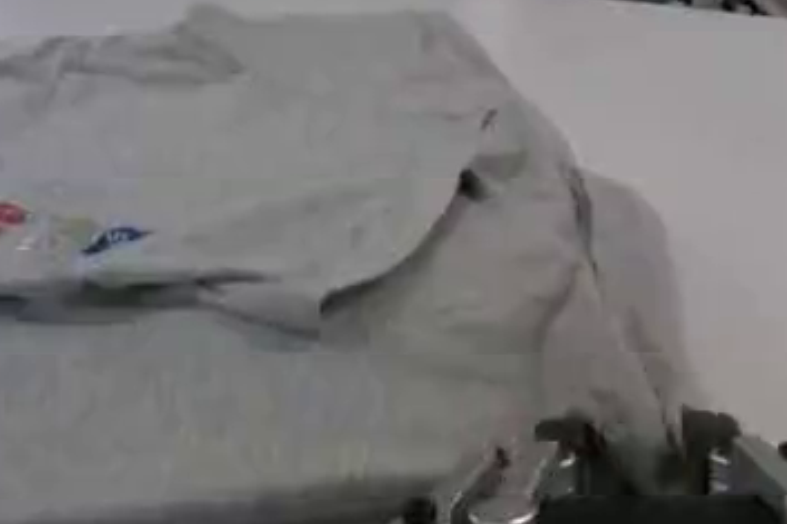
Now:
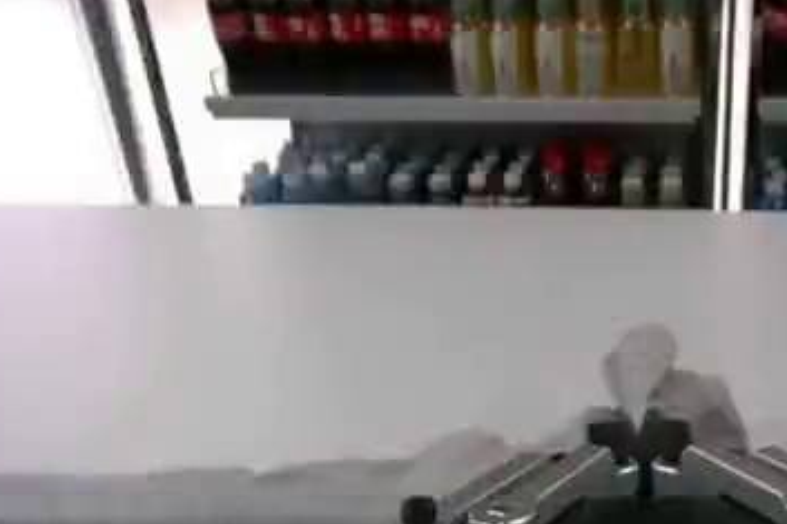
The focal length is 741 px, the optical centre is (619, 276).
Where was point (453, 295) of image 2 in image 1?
[269, 28]
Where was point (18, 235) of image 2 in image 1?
out of view
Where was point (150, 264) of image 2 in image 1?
out of view
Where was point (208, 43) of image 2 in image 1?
out of view
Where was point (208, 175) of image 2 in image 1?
out of view
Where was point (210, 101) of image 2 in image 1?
out of view
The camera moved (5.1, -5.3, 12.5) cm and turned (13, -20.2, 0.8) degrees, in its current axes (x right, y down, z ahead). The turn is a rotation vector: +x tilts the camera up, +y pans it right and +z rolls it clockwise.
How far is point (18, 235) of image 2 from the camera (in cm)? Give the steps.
In image 1: out of view, so can't triangulate
Estimated depth ≈ 53.0 cm
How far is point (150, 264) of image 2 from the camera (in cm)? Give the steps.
In image 1: out of view, so can't triangulate
Estimated depth ≈ 47.9 cm
